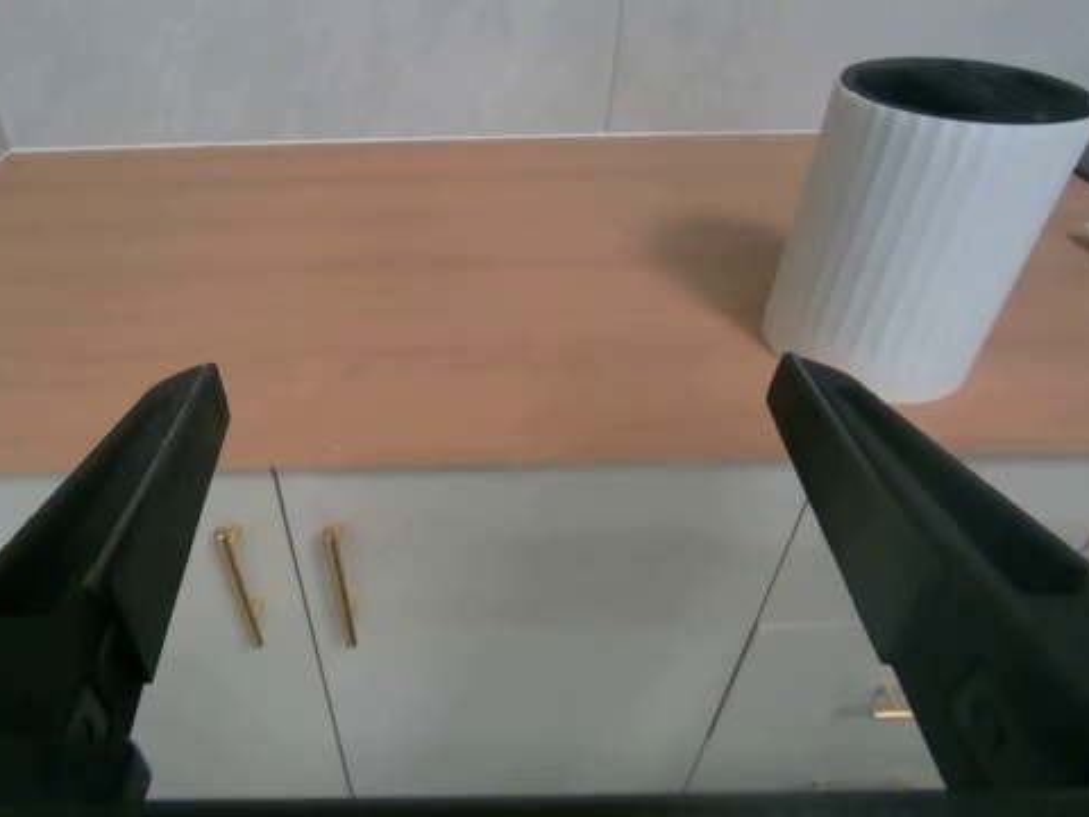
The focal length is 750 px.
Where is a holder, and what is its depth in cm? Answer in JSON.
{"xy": [924, 216], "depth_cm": 44.5}
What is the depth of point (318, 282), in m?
0.675
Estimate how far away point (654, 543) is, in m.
0.585
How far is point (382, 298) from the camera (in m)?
0.650
